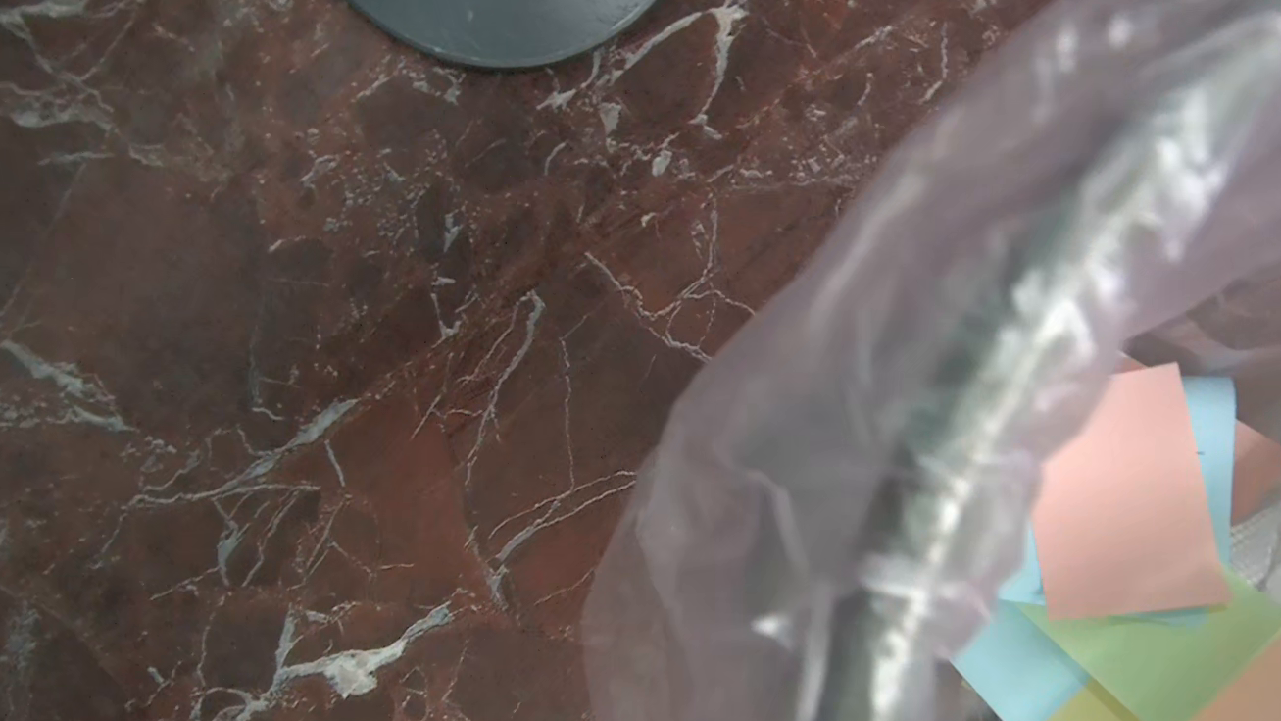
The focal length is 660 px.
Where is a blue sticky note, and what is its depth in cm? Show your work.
Position in the image: (1025, 677)
Edges: (986, 702), (1050, 638)
Size in the image = sqrt((1050 - 986)^2 + (702 - 638)^2) = 91 px
Real size: about 3.2 cm
Distance from the camera = focal length * real size / size in the image = 660 * 3.2 / 91 = 23.2 cm
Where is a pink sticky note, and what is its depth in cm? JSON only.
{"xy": [1123, 518], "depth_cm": 22.2}
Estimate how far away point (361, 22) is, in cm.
31.1
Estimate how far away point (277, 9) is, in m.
0.31
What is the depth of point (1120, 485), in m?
0.22
